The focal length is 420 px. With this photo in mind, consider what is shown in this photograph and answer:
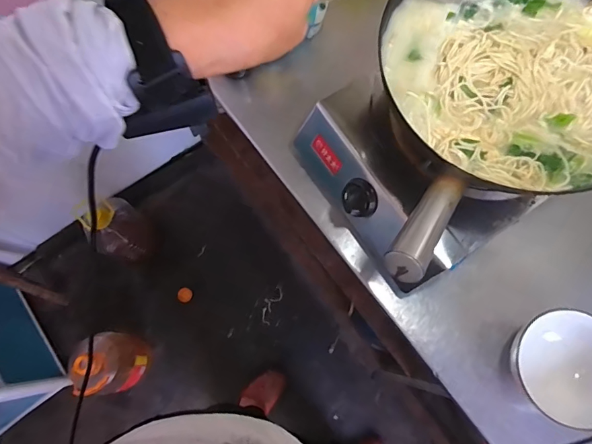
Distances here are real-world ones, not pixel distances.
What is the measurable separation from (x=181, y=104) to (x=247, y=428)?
35.2cm

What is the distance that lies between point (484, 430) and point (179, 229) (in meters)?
1.039

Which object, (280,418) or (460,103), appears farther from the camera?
(280,418)

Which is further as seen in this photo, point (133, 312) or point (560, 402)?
point (133, 312)

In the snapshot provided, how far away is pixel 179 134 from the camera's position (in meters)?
1.378

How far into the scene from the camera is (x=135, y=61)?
0.227 metres

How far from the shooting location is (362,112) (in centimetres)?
61.0

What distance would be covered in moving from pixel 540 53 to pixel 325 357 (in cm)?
103.4

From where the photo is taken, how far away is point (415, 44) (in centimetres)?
49.2

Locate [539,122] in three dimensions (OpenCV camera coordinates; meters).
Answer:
(0.271, -0.110, 0.472)

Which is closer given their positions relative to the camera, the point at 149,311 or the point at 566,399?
the point at 566,399

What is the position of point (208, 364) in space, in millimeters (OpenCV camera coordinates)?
(-272, 443, 1297)

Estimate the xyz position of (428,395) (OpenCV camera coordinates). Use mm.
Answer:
(384, 505, 1230)

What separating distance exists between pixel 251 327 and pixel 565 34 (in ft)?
3.591

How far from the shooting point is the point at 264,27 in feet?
0.845

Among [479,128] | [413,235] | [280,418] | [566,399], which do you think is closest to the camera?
[413,235]

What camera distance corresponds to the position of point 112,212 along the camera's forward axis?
3.683ft

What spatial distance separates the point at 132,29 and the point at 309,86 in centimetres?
62.2

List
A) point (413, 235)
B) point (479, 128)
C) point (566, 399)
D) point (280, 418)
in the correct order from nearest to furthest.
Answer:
point (413, 235)
point (479, 128)
point (566, 399)
point (280, 418)

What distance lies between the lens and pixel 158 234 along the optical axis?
1.338 m

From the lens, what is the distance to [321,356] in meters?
1.305

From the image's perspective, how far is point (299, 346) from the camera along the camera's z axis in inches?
51.73

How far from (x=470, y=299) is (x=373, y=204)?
0.669 ft
